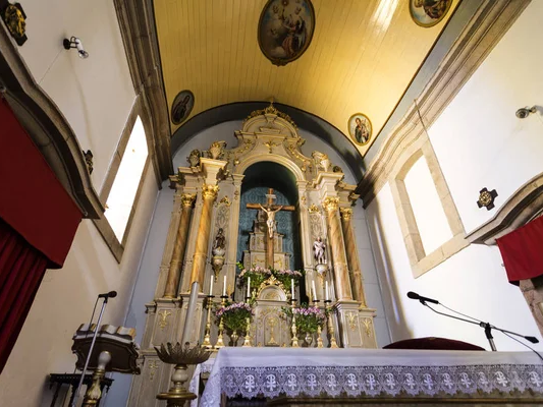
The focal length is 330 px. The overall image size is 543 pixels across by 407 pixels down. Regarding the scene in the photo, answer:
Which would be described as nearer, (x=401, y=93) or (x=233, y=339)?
(x=233, y=339)

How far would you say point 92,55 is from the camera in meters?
3.54

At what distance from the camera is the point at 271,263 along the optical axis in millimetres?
6492

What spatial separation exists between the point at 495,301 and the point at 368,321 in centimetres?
242

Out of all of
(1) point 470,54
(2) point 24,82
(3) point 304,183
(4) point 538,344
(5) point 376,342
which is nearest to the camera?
(2) point 24,82

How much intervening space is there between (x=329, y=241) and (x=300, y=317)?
6.29 feet

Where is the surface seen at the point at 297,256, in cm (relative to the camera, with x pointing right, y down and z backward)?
(60, 120, -730)

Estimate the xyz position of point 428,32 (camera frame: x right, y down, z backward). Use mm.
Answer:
(2702, -2954, -5572)

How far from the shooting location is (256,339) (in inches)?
215

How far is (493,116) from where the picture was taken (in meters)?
4.35

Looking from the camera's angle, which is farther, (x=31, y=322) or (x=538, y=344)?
(x=538, y=344)

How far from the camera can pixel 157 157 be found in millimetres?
6785

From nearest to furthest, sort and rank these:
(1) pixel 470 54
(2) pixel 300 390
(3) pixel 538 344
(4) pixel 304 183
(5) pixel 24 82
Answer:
(2) pixel 300 390, (5) pixel 24 82, (3) pixel 538 344, (1) pixel 470 54, (4) pixel 304 183

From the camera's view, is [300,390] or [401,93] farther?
[401,93]

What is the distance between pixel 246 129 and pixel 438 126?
15.0ft

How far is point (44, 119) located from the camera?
2.41m

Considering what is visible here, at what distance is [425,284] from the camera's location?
559 cm

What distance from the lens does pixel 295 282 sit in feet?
20.9

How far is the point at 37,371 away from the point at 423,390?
333 centimetres

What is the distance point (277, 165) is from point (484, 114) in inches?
181

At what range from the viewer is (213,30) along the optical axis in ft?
21.3

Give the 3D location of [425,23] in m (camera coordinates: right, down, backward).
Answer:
(2.64, -3.08, -5.55)

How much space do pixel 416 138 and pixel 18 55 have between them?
235 inches
